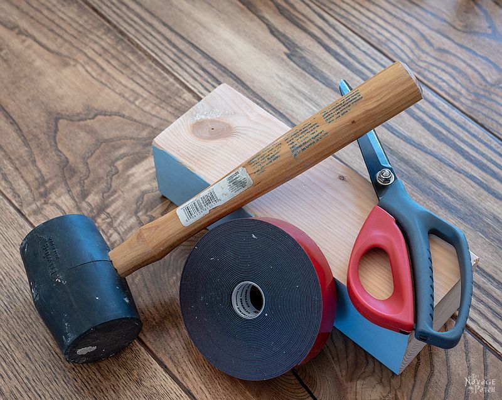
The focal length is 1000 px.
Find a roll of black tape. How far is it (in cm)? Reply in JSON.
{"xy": [257, 297], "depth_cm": 77.8}
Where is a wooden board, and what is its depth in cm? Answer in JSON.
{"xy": [301, 207], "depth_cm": 76.1}
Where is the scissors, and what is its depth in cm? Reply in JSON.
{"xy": [394, 241], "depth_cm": 70.9}
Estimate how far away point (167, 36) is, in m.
0.942
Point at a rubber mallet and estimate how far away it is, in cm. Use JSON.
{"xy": [101, 272], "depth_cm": 74.6}
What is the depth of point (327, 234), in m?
0.746
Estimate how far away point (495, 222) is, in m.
0.831
